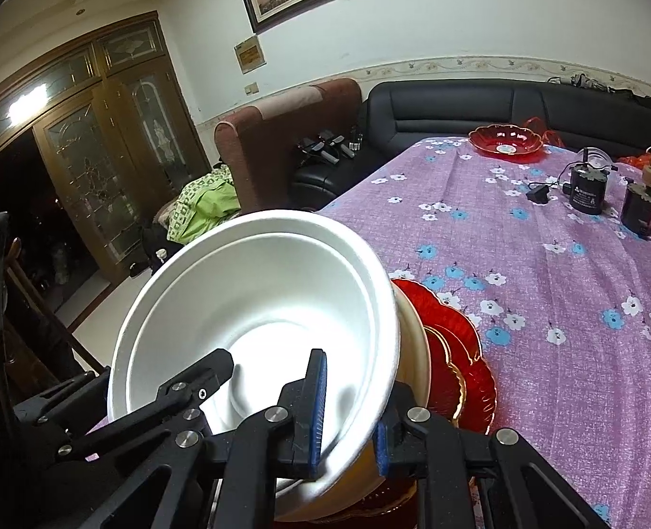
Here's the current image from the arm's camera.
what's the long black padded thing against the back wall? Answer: it's a black sofa.
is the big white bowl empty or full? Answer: empty
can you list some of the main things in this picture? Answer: bowls, red dishes, flowered tablecloth, sofa, doors, gripper
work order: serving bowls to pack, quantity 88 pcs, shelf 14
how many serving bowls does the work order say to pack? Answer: 88 pcs
Which of the two, the cream bowl at (415, 334) or the purple cloth at (584, 310), is further from the camera? Answer: the purple cloth
